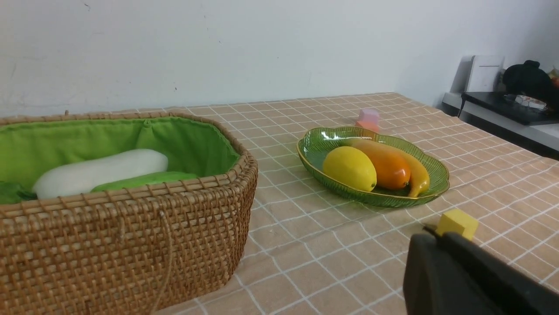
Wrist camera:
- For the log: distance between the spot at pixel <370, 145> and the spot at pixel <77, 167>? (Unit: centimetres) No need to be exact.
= 43
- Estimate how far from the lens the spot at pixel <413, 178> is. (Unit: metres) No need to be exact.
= 0.61
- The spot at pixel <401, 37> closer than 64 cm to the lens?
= No
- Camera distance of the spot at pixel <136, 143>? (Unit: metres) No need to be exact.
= 0.44
